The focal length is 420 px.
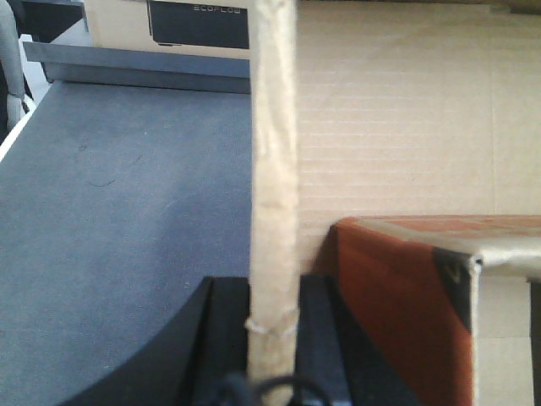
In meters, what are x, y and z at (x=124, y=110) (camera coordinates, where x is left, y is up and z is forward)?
(0.258, 0.142, 0.795)

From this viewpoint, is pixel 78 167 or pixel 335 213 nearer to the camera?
pixel 335 213

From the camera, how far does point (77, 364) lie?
1.498ft

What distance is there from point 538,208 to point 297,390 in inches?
9.13

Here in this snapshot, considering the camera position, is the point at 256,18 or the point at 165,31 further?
the point at 165,31

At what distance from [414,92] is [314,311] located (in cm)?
21.5

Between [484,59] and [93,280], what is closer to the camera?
[484,59]

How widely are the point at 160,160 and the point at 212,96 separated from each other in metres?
0.201

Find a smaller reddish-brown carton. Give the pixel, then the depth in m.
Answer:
(397,296), 0.141 m

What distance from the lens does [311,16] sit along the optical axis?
25.0cm

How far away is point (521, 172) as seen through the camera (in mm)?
277

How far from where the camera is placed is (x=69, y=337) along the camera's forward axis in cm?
47.8

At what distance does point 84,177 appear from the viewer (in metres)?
0.672

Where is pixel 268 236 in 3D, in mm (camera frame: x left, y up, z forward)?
(-2, -11, 87)

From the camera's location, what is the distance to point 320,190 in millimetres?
250

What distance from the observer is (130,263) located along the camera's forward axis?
55.9 cm

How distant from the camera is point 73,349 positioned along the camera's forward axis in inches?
18.41

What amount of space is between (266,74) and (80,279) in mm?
523
